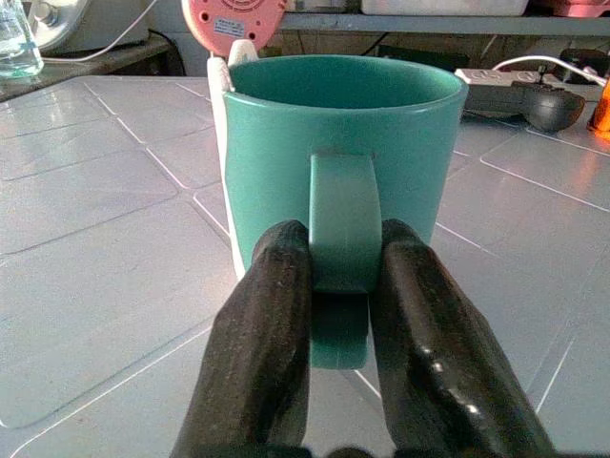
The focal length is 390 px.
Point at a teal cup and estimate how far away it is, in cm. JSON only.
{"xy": [339, 140], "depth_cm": 10.0}
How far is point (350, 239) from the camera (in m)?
0.078
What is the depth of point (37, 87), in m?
0.523
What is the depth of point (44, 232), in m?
0.214
